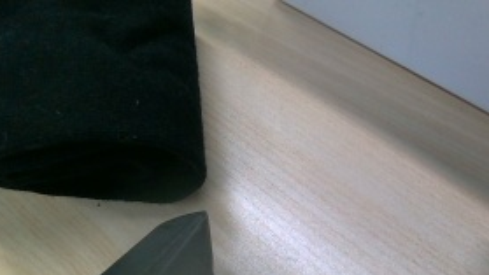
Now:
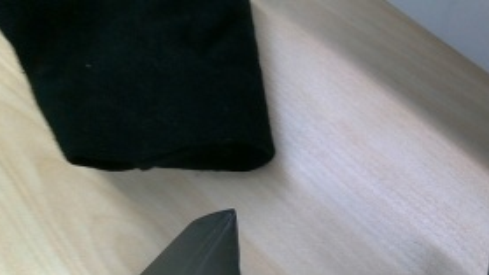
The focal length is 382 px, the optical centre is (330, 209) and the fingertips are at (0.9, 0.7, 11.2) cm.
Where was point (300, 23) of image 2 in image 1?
[251, 56]
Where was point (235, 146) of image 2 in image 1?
[149, 156]
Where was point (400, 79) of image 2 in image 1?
[365, 107]
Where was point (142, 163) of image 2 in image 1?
[1, 165]
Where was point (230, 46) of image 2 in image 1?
[158, 50]
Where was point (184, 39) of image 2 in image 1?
[98, 33]
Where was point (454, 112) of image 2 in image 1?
[430, 139]
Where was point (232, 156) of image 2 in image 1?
[149, 181]
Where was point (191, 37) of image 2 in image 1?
[108, 33]
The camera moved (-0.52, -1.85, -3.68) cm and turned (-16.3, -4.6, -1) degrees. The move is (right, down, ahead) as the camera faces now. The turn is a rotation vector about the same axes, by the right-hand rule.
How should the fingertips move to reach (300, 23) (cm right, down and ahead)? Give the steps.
In image 1: (251, 56)
Lens distortion: small
With the camera's turn undone = (251, 56) rotated by (16.3, 4.6, 1) degrees = (276, -89)
Shift in y = -89 - 23 = -112 px
Pixels from centre = -89 - 209 = -298 px
Depth = (focal length · move down - pixels from centre · move ahead) / shift = (382 · (-1.85) - (-298) · (-3.68)) / (-112) = (-706.7 - 1096.64) / (-112) = -1803.34 / (-112) = 16.1 cm
Right of the camera = (x - centre x) · depth / focal length = (300 - 330) · 16.1 / 382 = -1.3 cm
Down from the camera = (y - centre y) · depth / focal length = (23 - 209) · 16.1 / 382 = -7.8 cm
Offset = (right, down, depth) - fingertips = (-1.3, -7.8, 16.1) - (0.9, 0.7, 11.2) = (-2.2, -8.5, 4.9) cm
Between the fingers? no
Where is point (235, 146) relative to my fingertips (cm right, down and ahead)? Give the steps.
In image 1: (149, 156)
Lens distortion: small
With the camera's turn undone = (149, 156) rotated by (16.3, 4.6, 1) degrees = (174, 38)
Shift in y = 38 - 146 = -108 px
Pixels from centre = 38 - 209 = -171 px
Depth = (focal length · move down - pixels from centre · move ahead) / shift = (382 · (-1.85) - (-171) · (-3.68)) / (-108) = (-706.7 - 629.28) / (-108) = -1335.98 / (-108) = 12.4 cm
Right of the camera = (x - centre x) · depth / focal length = (235 - 330) · 12.4 / 382 = -3.1 cm
Down from the camera = (y - centre y) · depth / focal length = (146 - 209) · 12.4 / 382 = -2.0 cm
Offset = (right, down, depth) - fingertips = (-3.1, -2.0, 12.4) - (0.9, 0.7, 11.2) = (-4.0, -2.7, 1.2) cm
Between the fingers? no
